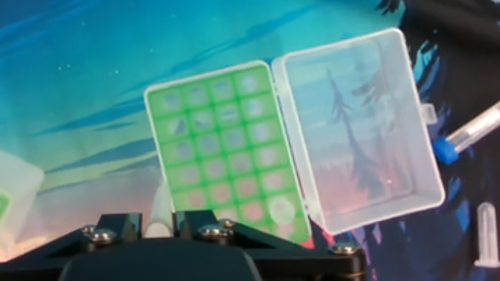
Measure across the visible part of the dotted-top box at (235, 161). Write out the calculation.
Real size ≈ 8.2 cm
Endpoints: (168, 179), (287, 149)
Size in the image = √((287 − 168)² + (179 − 149)²) = 123 px
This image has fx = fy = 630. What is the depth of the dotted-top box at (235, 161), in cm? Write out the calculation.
Distance = focal length × real size / size in the image = 630 × 8.2 / 123 = 42.0 cm
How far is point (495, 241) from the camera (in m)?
0.545
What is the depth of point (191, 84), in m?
0.425
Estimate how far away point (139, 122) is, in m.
0.559
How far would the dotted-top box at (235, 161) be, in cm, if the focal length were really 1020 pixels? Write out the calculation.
Distance = focal length × real size / size in the image = 1020 × 8.2 / 123 = 68.0 cm
